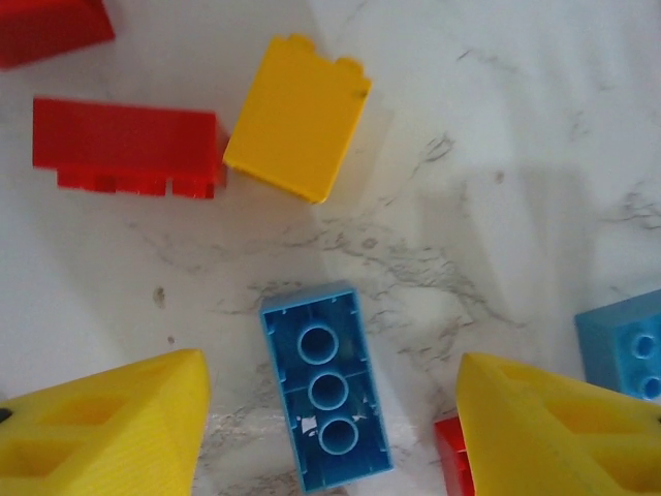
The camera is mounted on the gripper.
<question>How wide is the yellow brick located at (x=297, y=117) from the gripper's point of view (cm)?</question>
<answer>3.2 cm</answer>
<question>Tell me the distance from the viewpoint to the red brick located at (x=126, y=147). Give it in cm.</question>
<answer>11.0 cm</answer>
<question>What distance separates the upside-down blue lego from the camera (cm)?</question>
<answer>13.6 cm</answer>
